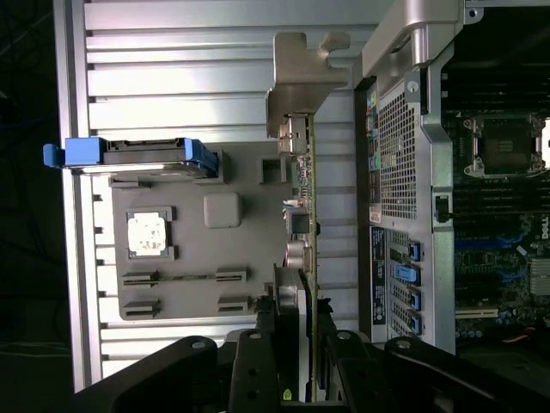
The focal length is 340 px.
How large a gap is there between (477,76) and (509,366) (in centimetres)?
32.8

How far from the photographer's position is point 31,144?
4.062 ft

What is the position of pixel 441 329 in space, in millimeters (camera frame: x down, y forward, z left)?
(90, 254, -127)

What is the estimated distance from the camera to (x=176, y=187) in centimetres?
40.9

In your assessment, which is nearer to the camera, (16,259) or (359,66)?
(359,66)

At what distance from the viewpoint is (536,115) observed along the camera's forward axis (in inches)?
15.66

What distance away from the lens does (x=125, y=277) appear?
15.23 inches

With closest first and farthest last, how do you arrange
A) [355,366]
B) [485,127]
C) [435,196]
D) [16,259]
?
1. [355,366]
2. [435,196]
3. [485,127]
4. [16,259]

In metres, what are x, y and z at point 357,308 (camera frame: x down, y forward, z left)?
(0.122, 0.422, -0.104)

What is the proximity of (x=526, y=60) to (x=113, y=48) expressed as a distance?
1.599 ft

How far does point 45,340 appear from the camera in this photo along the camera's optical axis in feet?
4.20

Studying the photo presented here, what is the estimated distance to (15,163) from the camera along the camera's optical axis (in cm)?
124.2

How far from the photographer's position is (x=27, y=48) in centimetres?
123.2

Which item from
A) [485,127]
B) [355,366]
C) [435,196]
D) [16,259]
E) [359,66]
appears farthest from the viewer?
[16,259]

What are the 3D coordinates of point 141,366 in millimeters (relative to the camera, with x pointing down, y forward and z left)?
(41, 88, 35)

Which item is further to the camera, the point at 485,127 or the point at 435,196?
the point at 485,127

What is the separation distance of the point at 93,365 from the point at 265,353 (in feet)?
1.40

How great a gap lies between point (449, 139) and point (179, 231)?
30.4cm

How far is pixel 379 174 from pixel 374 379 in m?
0.31

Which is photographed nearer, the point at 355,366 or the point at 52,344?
the point at 355,366

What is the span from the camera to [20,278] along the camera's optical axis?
1260mm

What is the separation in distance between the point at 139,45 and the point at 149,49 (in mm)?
13

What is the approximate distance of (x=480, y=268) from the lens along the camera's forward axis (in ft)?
1.33
